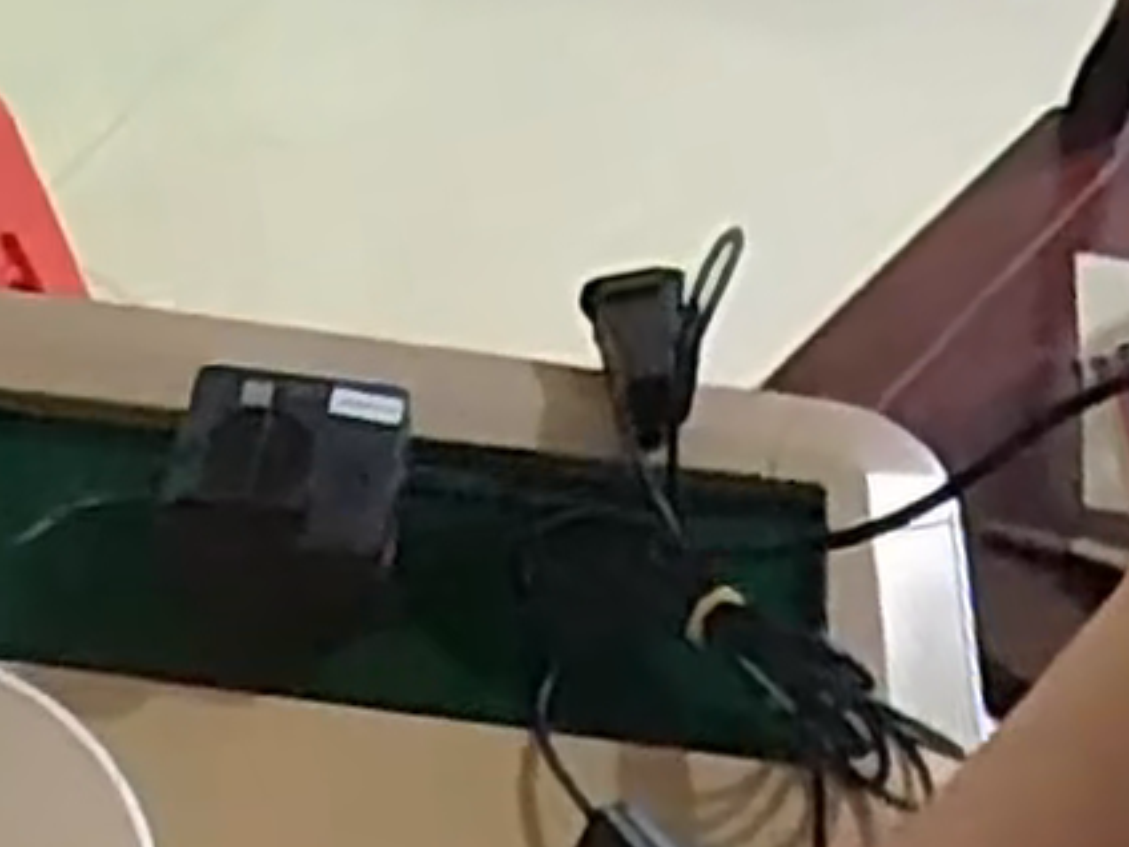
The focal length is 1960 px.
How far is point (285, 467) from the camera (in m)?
0.654
